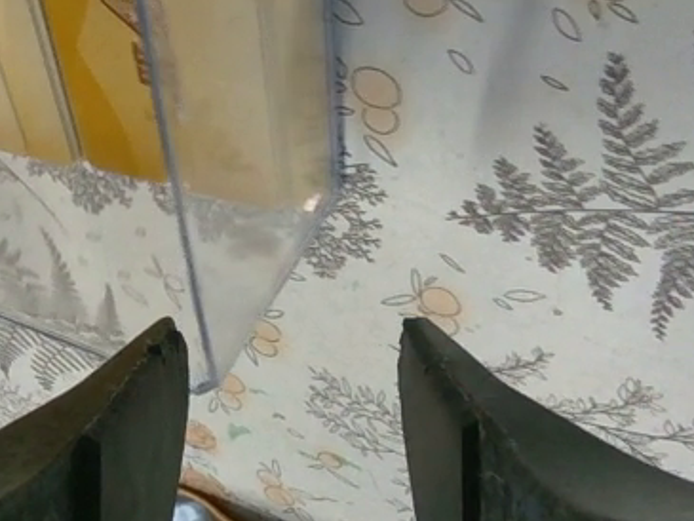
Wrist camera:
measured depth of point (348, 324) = 227 mm
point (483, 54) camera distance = 159 mm
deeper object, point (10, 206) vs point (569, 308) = point (10, 206)
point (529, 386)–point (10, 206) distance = 168 mm
